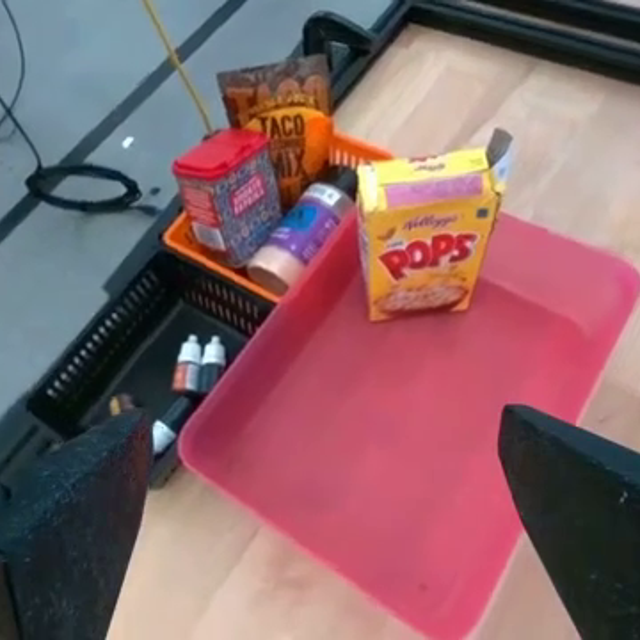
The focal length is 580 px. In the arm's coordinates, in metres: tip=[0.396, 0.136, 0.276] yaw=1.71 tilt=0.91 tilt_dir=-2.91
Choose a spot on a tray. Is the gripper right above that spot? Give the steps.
Tray: pixel (344, 429)
Spot straight below the gripper: (339, 599)
Error right in the picture: about 0.010 m
Error up in the picture: about 0.106 m
Picture right, in the arm's axes = (cos(yaw), sin(yaw)) = (cos(1.71), sin(1.71)) = (-0.139, 0.990)
Picture up, in the arm's axes = (-sin(yaw), cos(yaw)) = (-0.990, -0.139)
Move = error right * picture right + error up * picture up = 0.010 * (-0.139, 0.990) + 0.106 * (-0.990, -0.139) = (-0.106, -0.005) m
Goal = tip + move = (0.396, 0.136) + (-0.106, -0.005) = (0.290, 0.131) m
Length of the move = sqrt((-0.106)^2 + (-0.005)^2) = 0.106 m
Lined up (within 0.02 m)? 0.106 >= 0.02, so no
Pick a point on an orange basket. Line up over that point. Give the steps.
Orange basket: pixel (352, 152)
Spot straight below the gripper: (339, 599)
Error right in the picture: about 0.031 m
Error up in the picture: about 0.306 m
Picture right, in the arm's axes = (cos(yaw), sin(yaw)) = (cos(1.71), sin(1.71)) = (-0.139, 0.990)
Picture up, in the arm's axes = (-sin(yaw), cos(yaw)) = (-0.990, -0.139)
Move = error right * picture right + error up * picture up = 0.031 * (-0.139, 0.990) + 0.306 * (-0.990, -0.139) = (-0.307, -0.012) m
Goal = tip + move = (0.396, 0.136) + (-0.307, -0.012) = (0.089, 0.124) m
Length of the move = sqrt((-0.307)^2 + (-0.012)^2) = 0.307 m
Lined up already (within 0.02 m)? 0.307 >= 0.02, so no
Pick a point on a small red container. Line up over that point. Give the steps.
Small red container: pixel (224, 171)
Spot straight below the gripper: (339, 599)
Error right in the picture: about -0.060 m
Error up in the picture: about 0.251 m
Picture right, in the arm's axes = (cos(yaw), sin(yaw)) = (cos(1.71), sin(1.71)) = (-0.139, 0.990)
Picture up, in the arm's axes = (-sin(yaw), cos(yaw)) = (-0.990, -0.139)
Move = error right * picture right + error up * picture up = -0.060 * (-0.139, 0.990) + 0.251 * (-0.990, -0.139) = (-0.240, -0.094) m
Goal = tip + move = (0.396, 0.136) + (-0.240, -0.094) = (0.156, 0.042) m
Length of the move = sqrt((-0.240)^2 + (-0.094)^2) = 0.258 m
Lined up already (within 0.02 m)? 0.258 >= 0.02, so no
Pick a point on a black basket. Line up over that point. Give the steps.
Black basket: pixel (178, 301)
Spot straight below the gripper: (339, 599)
Error right in the picture: about -0.113 m
Error up in the picture: about 0.216 m
Picture right, in the arm's axes = (cos(yaw), sin(yaw)) = (cos(1.71), sin(1.71)) = (-0.139, 0.990)
Picture up, in the arm's axes = (-sin(yaw), cos(yaw)) = (-0.990, -0.139)
Move = error right * picture right + error up * picture up = -0.113 * (-0.139, 0.990) + 0.216 * (-0.990, -0.139) = (-0.198, -0.142) m
Goal = tip + move = (0.396, 0.136) + (-0.198, -0.142) = (0.198, -0.006) m
Length of the move = sqrt((-0.198)^2 + (-0.142)^2) = 0.244 m
Lined up already (within 0.02 m)? 0.244 >= 0.02, so no
